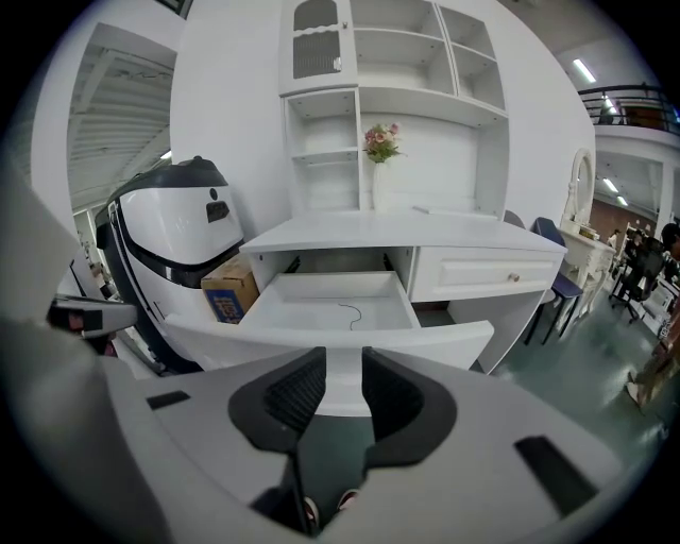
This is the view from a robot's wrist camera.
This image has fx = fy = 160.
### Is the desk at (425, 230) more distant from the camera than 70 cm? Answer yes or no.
No.

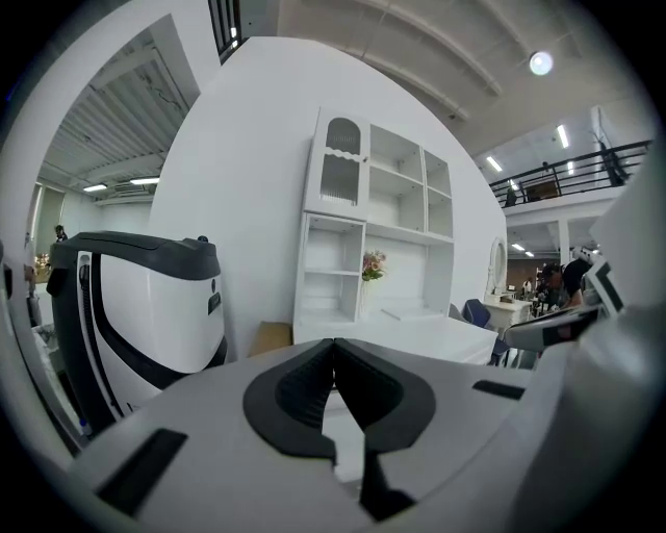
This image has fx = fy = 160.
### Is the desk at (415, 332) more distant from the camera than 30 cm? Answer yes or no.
Yes.

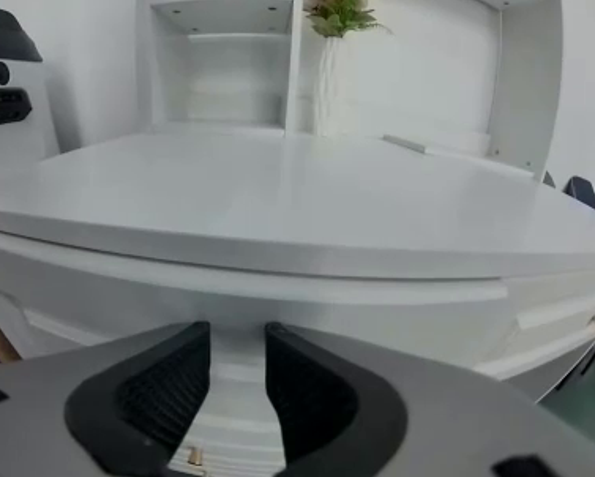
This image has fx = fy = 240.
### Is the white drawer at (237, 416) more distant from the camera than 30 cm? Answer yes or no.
No.

